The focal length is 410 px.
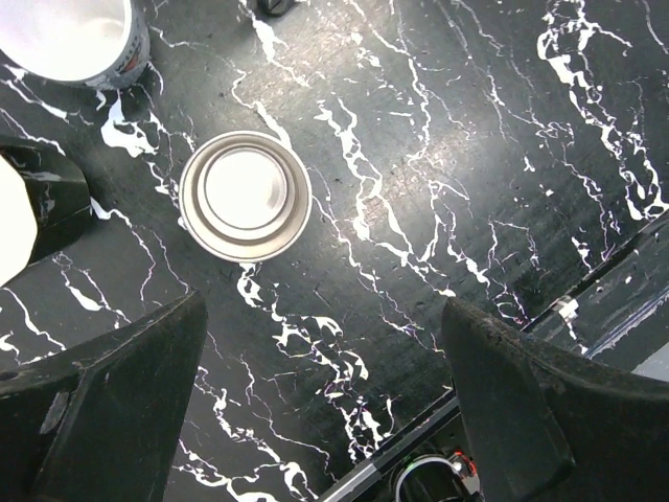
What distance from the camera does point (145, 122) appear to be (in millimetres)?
296

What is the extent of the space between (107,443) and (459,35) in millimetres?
355

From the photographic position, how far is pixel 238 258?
0.821ft

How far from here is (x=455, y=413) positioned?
0.406m

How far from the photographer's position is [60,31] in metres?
0.203

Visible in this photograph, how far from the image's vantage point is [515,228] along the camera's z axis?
37.2 centimetres

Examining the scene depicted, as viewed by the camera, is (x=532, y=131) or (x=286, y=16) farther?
(x=532, y=131)

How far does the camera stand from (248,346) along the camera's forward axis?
34.9cm

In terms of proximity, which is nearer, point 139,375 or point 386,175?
point 139,375

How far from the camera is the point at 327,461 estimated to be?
15.37 inches

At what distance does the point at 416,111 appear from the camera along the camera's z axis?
331 millimetres

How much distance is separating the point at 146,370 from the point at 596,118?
1.362 ft

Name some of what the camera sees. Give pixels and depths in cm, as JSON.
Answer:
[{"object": "small grey cup", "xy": [73, 37], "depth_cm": 20.4}, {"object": "brownish metallic cup", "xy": [246, 195], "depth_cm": 31.8}]

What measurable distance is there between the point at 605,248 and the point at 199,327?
1.333 ft

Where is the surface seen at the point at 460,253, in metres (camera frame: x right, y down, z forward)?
(0.120, 0.000, 0.367)

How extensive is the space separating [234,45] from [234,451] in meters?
0.339

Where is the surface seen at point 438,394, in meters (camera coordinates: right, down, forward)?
(0.108, 0.137, 0.397)
